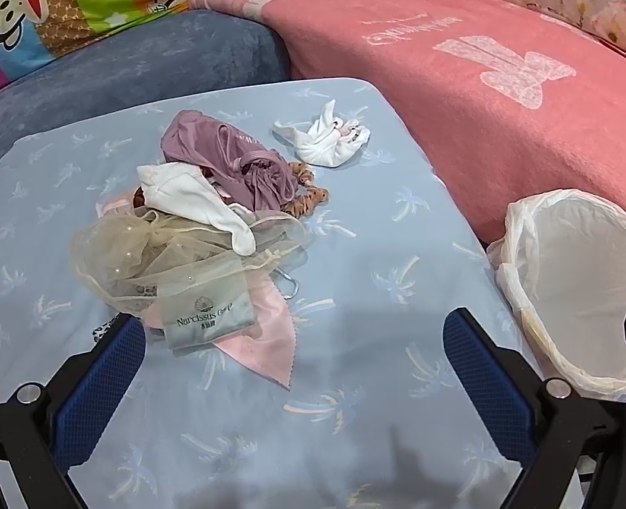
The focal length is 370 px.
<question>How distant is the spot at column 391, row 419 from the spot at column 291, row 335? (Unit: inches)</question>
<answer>4.0 in</answer>
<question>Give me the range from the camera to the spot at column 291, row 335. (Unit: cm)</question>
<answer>28.6 cm</answer>
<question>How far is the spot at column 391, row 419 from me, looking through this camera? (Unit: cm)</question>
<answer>24.7 cm</answer>
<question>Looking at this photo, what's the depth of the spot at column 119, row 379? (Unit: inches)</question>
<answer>3.6 in</answer>
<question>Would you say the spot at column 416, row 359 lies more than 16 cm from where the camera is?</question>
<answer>yes</answer>
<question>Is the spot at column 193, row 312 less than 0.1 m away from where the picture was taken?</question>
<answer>no</answer>
